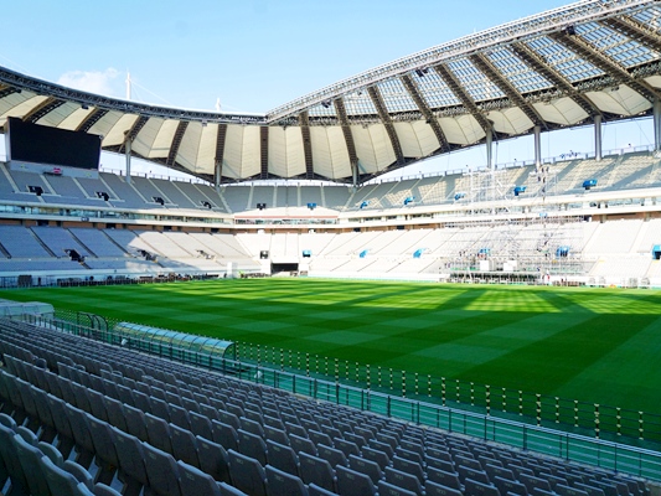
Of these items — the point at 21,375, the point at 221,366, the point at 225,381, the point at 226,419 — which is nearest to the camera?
the point at 226,419

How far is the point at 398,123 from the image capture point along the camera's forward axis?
6777cm

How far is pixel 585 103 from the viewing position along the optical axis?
57585 millimetres

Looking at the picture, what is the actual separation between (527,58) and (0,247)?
6022cm

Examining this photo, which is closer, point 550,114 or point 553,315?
point 553,315

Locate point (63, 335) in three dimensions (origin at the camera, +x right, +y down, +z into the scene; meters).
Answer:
(-9.77, 3.20, 17.77)

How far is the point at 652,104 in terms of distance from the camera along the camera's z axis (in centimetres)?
5615

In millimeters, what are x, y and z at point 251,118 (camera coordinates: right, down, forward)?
(-10181, -16602, 62520)

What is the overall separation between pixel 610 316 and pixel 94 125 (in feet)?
209

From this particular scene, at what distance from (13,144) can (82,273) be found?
67.2ft

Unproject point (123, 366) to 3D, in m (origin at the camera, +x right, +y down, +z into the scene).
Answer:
(-4.67, 2.67, 10.97)

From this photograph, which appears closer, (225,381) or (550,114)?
(225,381)

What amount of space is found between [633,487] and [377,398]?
747 cm

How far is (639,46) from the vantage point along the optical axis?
142ft

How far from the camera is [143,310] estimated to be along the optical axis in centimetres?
3292

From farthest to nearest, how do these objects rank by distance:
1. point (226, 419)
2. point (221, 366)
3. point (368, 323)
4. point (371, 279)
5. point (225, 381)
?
1. point (371, 279)
2. point (368, 323)
3. point (221, 366)
4. point (225, 381)
5. point (226, 419)

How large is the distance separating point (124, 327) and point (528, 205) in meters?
57.4

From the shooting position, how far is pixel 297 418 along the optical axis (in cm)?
844

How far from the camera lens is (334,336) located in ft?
77.0

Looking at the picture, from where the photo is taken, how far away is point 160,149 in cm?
7445

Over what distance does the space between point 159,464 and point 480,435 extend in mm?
8695

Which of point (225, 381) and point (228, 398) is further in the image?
point (225, 381)

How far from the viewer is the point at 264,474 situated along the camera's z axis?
4710 mm
